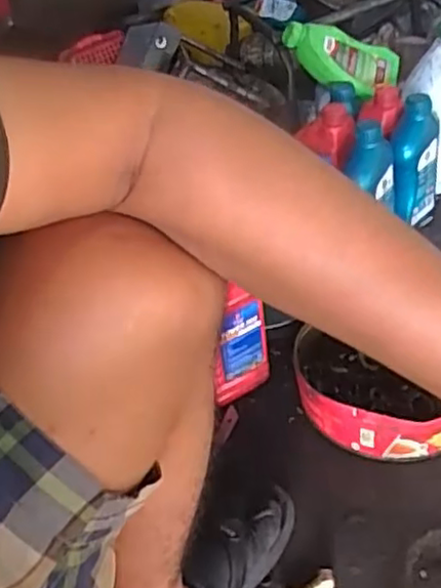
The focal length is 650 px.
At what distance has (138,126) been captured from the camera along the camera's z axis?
1.012ft

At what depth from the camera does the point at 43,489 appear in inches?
12.83

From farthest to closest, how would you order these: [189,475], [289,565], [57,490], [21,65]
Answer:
[289,565] > [189,475] > [57,490] > [21,65]

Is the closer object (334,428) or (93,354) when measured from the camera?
(93,354)

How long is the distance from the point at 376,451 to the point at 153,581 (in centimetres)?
41.7

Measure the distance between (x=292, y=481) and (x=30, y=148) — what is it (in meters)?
0.662

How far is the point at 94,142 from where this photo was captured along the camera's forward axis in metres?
0.297

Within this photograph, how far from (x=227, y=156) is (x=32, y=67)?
0.103 meters

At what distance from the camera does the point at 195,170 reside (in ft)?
1.032

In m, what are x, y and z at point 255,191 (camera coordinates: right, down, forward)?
(0.017, -0.050, 0.311)

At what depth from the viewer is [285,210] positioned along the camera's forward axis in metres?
0.312

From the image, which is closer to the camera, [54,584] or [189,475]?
[54,584]

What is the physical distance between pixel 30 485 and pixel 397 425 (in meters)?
0.580

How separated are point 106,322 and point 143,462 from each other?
3.20 inches

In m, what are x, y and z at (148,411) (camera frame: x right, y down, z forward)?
(-0.037, 0.058, 0.342)

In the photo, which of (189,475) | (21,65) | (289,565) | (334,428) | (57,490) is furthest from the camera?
(334,428)

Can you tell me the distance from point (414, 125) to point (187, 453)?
839 mm

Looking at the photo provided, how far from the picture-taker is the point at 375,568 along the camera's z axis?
0.753 m

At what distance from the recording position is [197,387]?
38.0 centimetres

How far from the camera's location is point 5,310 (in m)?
0.312

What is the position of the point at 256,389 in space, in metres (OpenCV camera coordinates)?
(0.051, 0.133, 0.956)

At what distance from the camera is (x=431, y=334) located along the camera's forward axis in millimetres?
303
